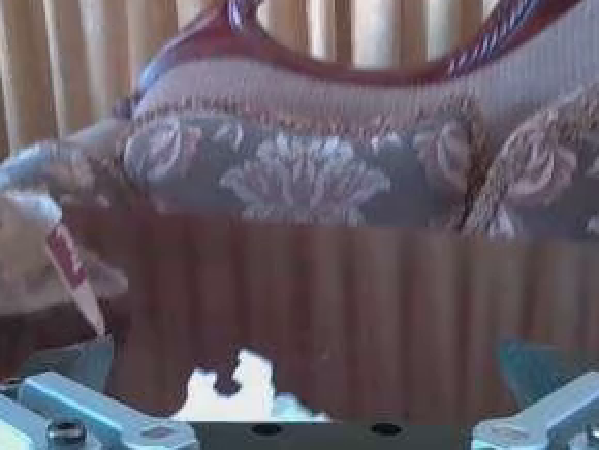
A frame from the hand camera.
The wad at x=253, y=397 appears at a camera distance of 0.36 m.
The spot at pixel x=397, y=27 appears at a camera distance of 2.19 m.
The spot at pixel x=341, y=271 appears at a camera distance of 0.47 m.
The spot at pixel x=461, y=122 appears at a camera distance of 1.49 m.
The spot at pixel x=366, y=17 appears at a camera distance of 2.21 m.
